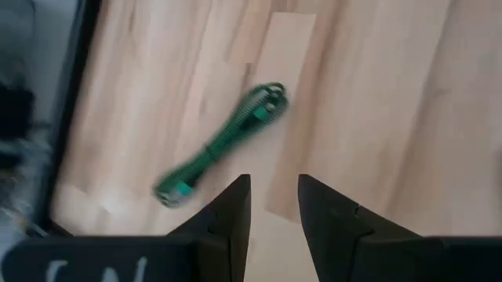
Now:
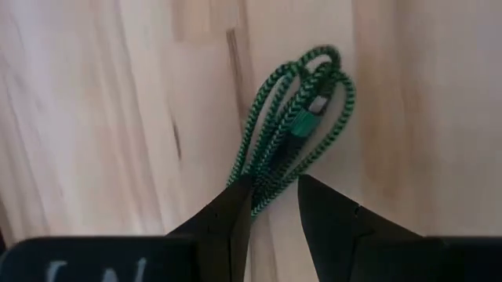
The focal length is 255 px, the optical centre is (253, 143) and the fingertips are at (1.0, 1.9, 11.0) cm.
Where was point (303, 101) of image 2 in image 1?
[264, 105]
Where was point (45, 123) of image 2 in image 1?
[137, 78]
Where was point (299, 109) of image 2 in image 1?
[260, 106]
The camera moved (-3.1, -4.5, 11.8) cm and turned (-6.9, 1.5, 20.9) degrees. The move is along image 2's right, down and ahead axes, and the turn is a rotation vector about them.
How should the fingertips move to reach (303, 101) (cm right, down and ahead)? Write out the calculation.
Same point in image 1: (264, 105)
Lens distortion: small
Corrected for the turn = (264, 105) rotated by (6.9, -1.5, -20.9) degrees = (237, 73)
Disparity in x = 237 - 303 = -66 px
Pixels from centre = 237 - 253 = -16 px
Depth = (focal length * move right - pixels from centre * move ahead) / disparity = (255 * (-3.1) - (-16) * 11.8) / (-66) = (-790.5 - (-188.8)) / (-66) = -601.7 / (-66) = 9.1 cm
Right of the camera = (x - centre x) * depth / focal length = (303 - 253) * 9.1 / 255 = 1.8 cm
Down from the camera = (y - centre y) * depth / focal length = (101 - 143) * 9.1 / 255 = -1.5 cm
From the fingertips = (right, down, depth) - fingertips = (1.8, -1.5, 9.1) - (1.0, 1.9, 11.0) = (0.8, -3.4, -1.9) cm
Between the fingers? no
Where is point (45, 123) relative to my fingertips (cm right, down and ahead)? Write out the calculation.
Same point in image 1: (137, 78)
Lens distortion: small
Corrected for the turn = (137, 78) rotated by (6.9, -1.5, -20.9) degrees = (104, 93)
Disparity in x = 104 - 45 = 59 px
Pixels from centre = 104 - 253 = -149 px
Depth = (focal length * move right - pixels from centre * move ahead) / disparity = (255 * (-3.1) - (-149) * 11.8) / 59 = (-790.5 - (-1758.2)) / 59 = 967.7 / 59 = 16.4 cm
Right of the camera: about -13.6 cm
Down from the camera: about -1.3 cm
From the fingertips = (right, down, depth) - fingertips = (-13.6, -1.3, 16.4) - (1.0, 1.9, 11.0) = (-14.6, -3.2, 5.4) cm
Between the fingers? no
